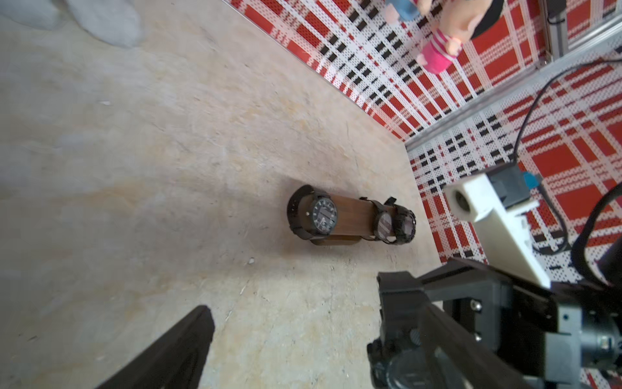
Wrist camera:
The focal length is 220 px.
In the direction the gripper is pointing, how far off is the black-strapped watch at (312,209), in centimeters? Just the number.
14.8
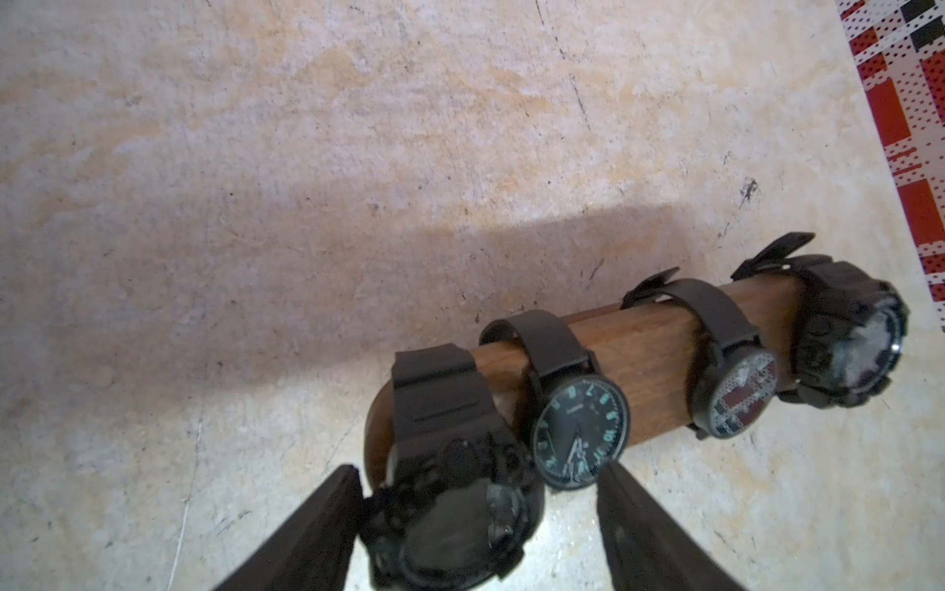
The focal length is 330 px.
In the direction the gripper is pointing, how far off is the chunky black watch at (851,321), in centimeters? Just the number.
5.9
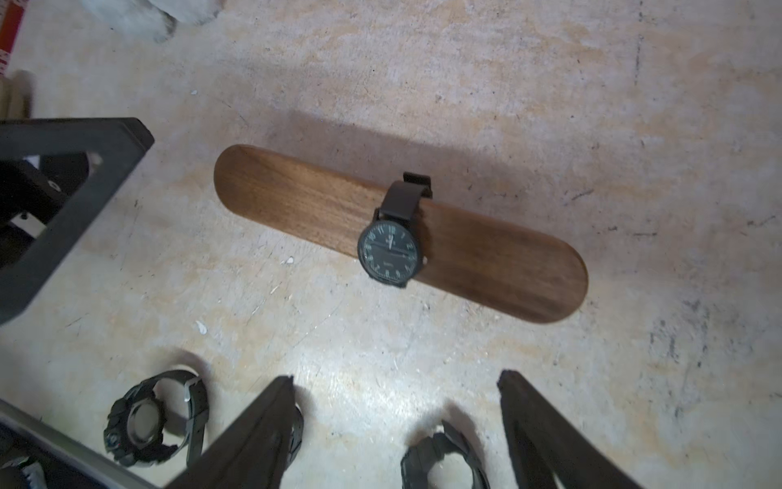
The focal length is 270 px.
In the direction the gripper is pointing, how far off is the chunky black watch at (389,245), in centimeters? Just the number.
8.3
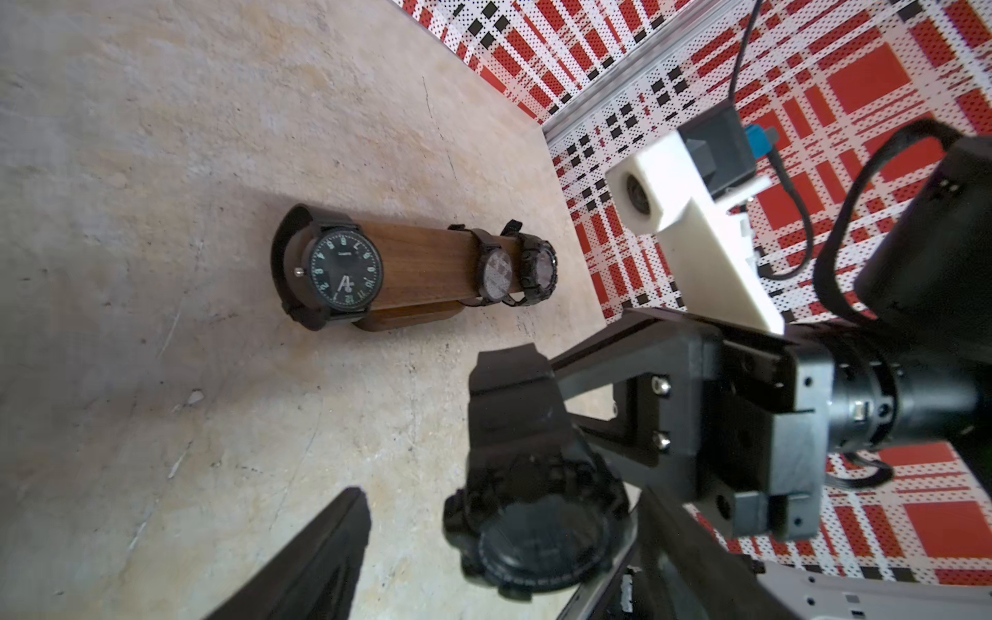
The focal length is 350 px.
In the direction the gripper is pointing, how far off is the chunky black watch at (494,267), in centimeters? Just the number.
19.7
